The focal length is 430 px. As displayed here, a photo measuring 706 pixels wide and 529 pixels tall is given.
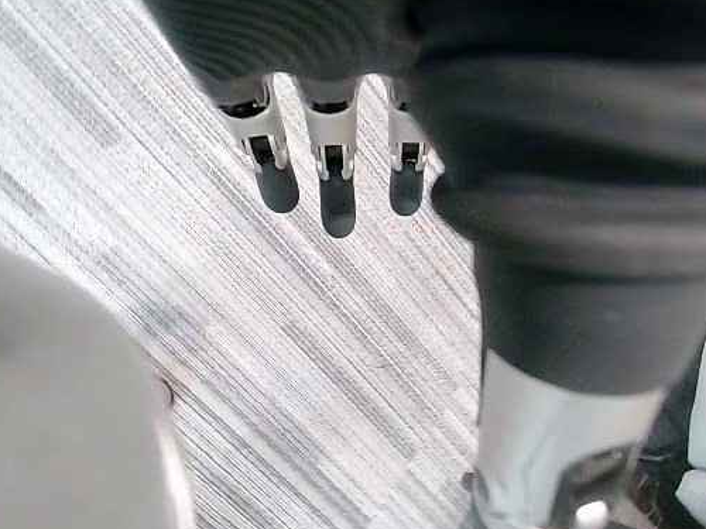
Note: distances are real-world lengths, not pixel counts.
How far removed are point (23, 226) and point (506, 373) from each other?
577 mm

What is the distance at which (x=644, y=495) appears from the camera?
773 mm

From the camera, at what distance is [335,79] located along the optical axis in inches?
3.21

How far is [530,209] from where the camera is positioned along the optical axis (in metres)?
0.05

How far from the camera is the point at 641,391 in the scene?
2.23 inches

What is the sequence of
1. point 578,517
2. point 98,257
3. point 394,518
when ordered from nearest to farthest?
1. point 578,517
2. point 98,257
3. point 394,518

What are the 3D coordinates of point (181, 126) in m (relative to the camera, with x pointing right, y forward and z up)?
(-0.225, 0.577, 0.181)

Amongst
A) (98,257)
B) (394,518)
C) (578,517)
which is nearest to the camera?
(578,517)

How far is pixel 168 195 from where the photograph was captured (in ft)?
1.83

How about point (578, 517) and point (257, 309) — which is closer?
point (578, 517)

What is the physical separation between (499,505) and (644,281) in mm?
48

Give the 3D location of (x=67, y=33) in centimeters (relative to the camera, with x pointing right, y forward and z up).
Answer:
(-34.2, 53.1, 27.6)

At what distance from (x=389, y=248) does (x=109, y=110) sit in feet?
1.39

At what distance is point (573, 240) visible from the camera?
0.05 m

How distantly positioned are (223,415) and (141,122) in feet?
1.27

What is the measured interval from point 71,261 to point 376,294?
406 mm

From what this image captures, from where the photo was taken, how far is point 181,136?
575mm

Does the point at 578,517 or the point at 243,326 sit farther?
the point at 243,326

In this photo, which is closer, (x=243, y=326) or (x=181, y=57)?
(x=181, y=57)

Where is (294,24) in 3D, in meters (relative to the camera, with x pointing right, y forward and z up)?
(-0.009, 0.069, 0.037)

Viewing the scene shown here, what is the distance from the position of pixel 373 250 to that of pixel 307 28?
0.62 meters

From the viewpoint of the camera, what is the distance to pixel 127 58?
559 millimetres

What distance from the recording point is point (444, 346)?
716mm
